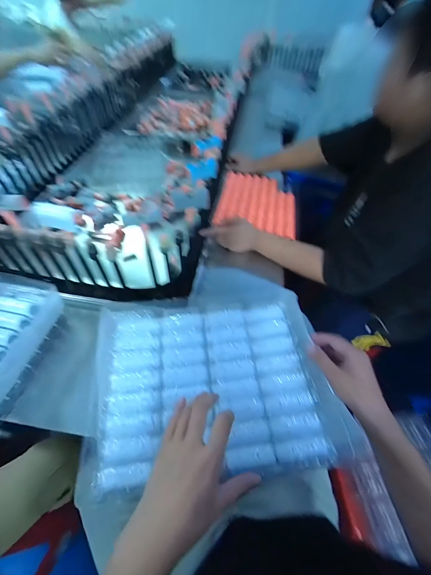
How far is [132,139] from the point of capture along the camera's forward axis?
3.575 ft

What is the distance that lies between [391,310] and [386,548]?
0.77m

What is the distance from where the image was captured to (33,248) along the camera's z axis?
1.853 ft

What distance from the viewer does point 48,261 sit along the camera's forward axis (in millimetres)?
598

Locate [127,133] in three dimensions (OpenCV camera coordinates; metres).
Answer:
(-0.398, -0.694, 1.142)

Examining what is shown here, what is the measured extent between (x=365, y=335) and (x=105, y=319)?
0.80 metres

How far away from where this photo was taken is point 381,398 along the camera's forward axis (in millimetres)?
359

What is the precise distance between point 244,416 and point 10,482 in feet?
1.89

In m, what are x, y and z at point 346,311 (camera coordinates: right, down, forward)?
(0.402, 0.074, 0.777)

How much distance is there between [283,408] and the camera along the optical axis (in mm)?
389

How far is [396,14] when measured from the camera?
0.55 meters

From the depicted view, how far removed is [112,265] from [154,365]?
26.0 centimetres

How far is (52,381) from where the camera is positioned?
56.7 cm

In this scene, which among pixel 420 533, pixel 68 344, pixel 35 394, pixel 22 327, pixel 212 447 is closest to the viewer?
pixel 212 447

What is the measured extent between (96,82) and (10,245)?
1.03 meters

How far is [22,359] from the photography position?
19.12 inches

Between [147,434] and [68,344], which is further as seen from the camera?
[68,344]

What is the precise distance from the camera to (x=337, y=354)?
0.40 m

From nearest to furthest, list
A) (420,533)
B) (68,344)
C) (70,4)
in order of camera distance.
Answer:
1. (420,533)
2. (68,344)
3. (70,4)

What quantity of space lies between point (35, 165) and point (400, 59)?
3.563ft

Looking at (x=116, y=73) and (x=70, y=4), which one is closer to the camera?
(x=116, y=73)

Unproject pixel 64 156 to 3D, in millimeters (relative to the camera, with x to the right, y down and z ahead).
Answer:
(-594, -515, 996)

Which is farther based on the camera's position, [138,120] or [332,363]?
[138,120]
